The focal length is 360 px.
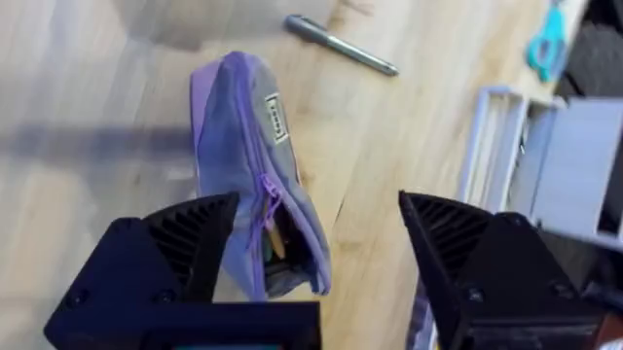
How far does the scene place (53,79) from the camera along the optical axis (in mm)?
268

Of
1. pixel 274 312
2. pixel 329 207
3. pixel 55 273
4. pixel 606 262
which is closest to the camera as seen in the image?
pixel 274 312

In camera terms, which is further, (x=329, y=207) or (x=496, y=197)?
(x=496, y=197)

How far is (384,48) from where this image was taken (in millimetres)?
402

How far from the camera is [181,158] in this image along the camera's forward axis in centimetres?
32.0

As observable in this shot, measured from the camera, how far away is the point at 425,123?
0.450 meters

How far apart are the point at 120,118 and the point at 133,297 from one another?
8.98 inches

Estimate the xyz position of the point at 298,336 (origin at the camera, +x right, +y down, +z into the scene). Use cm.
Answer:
(-0.5, 4.4, 9.4)

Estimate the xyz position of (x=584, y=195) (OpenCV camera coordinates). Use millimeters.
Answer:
(354, 34, 468)

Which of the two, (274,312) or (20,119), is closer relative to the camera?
(274,312)

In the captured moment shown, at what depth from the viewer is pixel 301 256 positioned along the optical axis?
330mm

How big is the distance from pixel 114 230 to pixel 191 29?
224 millimetres

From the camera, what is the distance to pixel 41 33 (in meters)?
0.260

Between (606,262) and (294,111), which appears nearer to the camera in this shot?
(294,111)

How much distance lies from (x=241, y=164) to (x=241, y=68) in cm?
7.3

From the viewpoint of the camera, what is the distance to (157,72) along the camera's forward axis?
0.983 feet

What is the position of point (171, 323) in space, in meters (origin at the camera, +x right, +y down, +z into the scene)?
(-0.039, 0.042, 0.097)

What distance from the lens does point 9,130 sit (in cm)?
26.1

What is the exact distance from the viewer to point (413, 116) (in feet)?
1.438

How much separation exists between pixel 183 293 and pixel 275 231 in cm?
21.6

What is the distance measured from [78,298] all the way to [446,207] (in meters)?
0.143

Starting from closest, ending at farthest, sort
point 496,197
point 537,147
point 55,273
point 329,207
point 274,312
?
point 274,312
point 55,273
point 329,207
point 496,197
point 537,147

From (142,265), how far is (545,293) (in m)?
0.129
